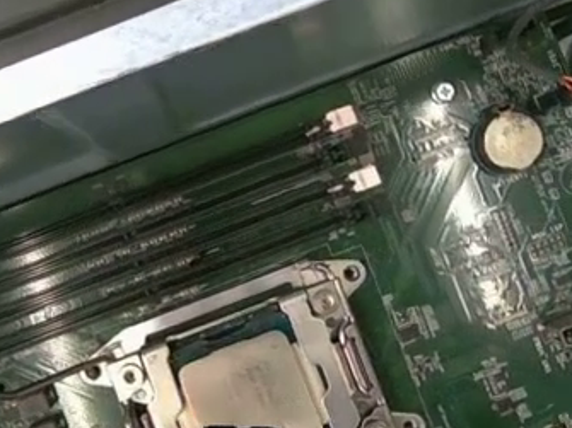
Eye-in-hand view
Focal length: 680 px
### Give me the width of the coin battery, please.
0.9 inches

